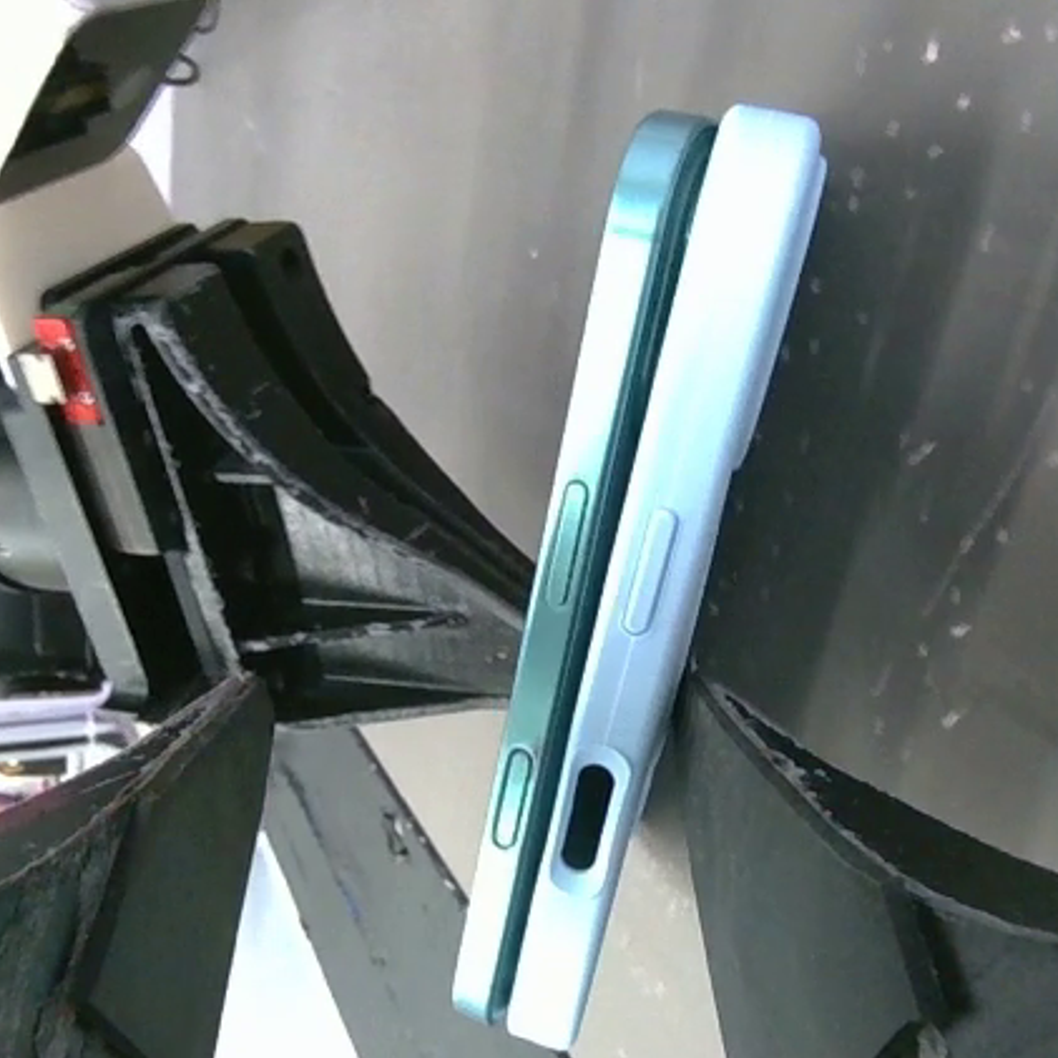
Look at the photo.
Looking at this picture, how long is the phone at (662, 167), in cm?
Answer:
14.0
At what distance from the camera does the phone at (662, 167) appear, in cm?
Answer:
13.3
